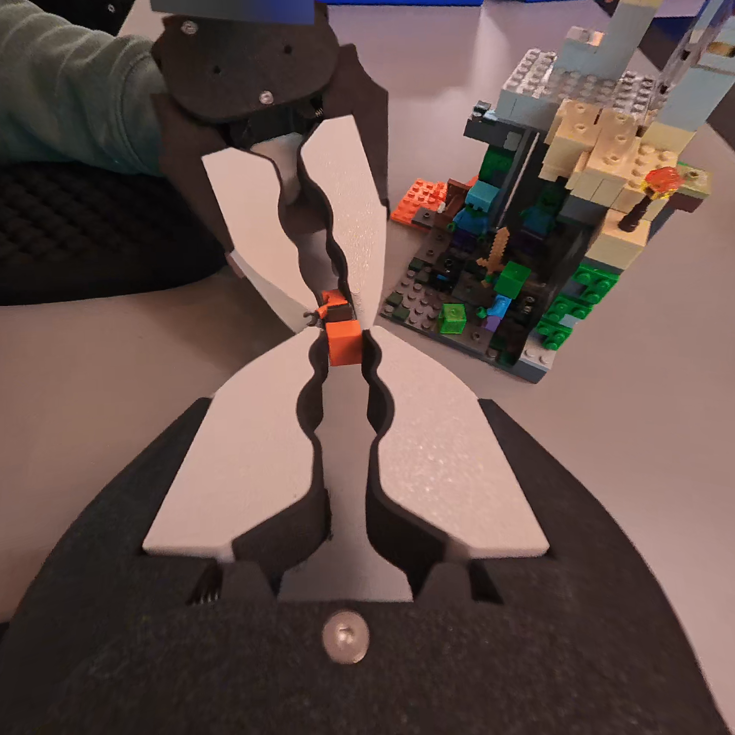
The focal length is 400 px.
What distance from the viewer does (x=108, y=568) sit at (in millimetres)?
59

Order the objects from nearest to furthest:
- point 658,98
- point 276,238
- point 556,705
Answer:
point 556,705 < point 276,238 < point 658,98

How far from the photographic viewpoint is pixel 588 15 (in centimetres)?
47.0

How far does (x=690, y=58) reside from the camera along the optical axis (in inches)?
5.90

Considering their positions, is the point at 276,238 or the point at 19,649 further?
the point at 276,238

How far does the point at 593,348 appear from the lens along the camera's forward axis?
23.7cm

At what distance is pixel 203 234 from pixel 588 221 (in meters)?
0.21

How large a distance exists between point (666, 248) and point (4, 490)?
0.41 m

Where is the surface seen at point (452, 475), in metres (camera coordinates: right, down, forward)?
(0.016, 0.020, 0.077)

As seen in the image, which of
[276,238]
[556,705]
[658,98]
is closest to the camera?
[556,705]

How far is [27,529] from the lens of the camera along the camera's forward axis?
6.80 inches

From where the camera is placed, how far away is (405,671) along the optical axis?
1.88 inches

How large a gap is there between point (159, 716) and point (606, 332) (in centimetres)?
26.6

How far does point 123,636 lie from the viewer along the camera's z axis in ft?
0.17

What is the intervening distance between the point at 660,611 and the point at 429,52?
51.1 centimetres

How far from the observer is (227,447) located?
0.08 meters

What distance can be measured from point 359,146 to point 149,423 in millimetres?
167

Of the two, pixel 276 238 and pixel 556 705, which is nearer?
pixel 556 705

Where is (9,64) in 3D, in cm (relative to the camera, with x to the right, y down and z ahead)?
(-22.5, -19.1, 23.1)

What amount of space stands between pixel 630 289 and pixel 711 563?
0.16 m

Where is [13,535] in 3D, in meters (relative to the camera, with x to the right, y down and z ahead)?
(-0.160, 0.075, 0.171)

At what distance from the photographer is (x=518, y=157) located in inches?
8.92

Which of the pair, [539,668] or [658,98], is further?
[658,98]
